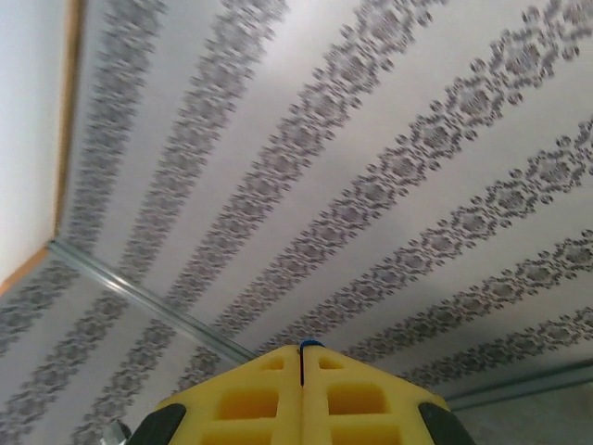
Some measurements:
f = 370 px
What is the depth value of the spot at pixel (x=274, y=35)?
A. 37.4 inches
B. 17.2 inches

B

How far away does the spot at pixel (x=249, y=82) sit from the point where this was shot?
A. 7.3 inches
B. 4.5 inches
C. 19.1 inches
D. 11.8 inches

C

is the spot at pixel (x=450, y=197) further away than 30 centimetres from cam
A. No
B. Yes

B

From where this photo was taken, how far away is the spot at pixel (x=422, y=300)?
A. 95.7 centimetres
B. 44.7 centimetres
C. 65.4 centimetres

C

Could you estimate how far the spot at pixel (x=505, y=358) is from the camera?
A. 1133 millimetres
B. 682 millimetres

B

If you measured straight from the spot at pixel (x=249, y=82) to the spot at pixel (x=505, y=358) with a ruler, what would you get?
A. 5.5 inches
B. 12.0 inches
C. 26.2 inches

C

